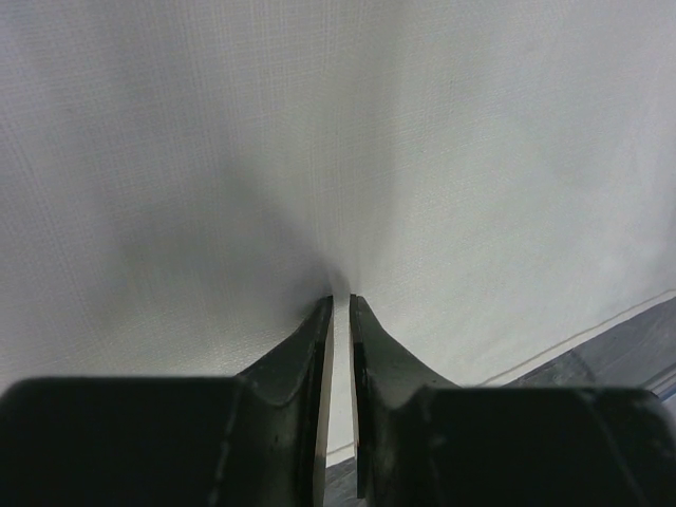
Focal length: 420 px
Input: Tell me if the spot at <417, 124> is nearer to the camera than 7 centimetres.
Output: Nope.
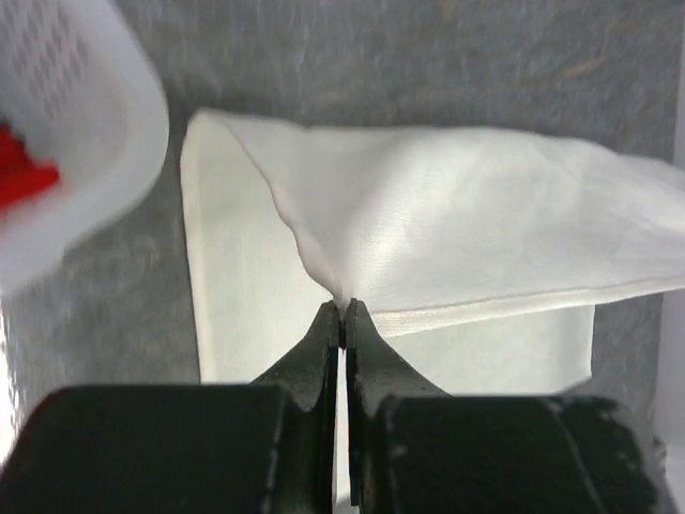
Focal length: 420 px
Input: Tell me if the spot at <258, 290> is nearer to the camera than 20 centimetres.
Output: Nope.
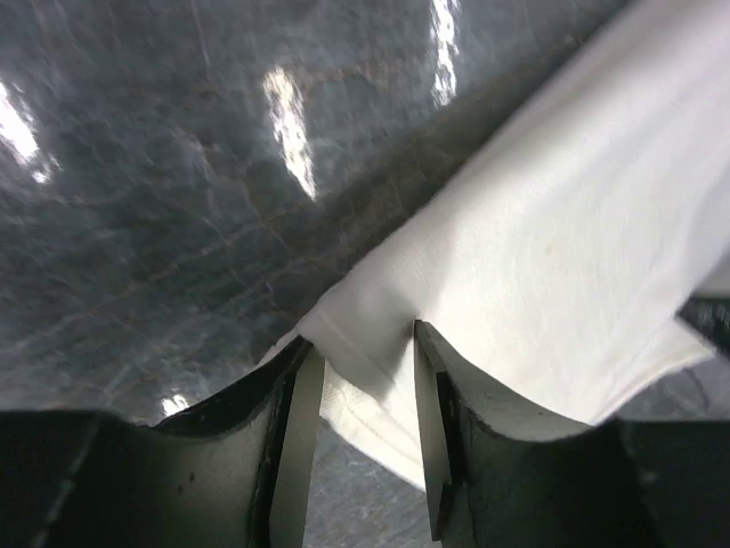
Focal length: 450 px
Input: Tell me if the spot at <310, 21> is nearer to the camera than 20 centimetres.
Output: Yep.
